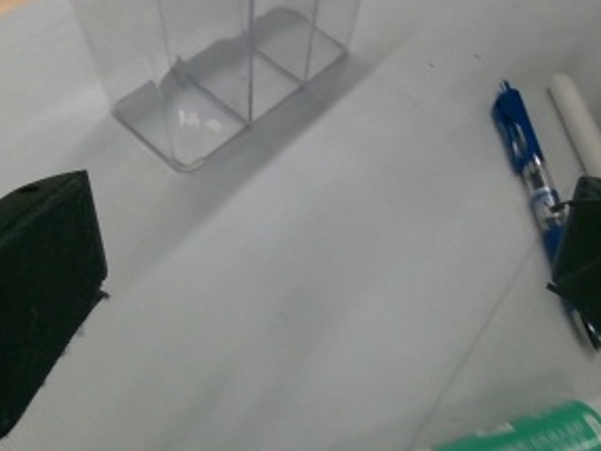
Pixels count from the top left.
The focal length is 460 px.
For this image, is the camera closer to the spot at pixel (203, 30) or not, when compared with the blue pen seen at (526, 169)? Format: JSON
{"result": true}
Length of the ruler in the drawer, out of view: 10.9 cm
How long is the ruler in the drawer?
The ruler in the drawer is 10.9 cm long.
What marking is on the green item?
White markings
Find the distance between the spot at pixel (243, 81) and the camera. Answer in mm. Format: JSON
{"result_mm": 203}
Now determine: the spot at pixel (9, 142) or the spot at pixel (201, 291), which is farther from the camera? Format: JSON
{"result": "spot at pixel (9, 142)"}
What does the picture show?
A clear divided plastic holder, a blue pen, a white stick-like object and part of a green item lie on a pale surface, with dark gripper fingers at the sides.
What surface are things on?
A plain whitish surface
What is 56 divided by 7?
Eight
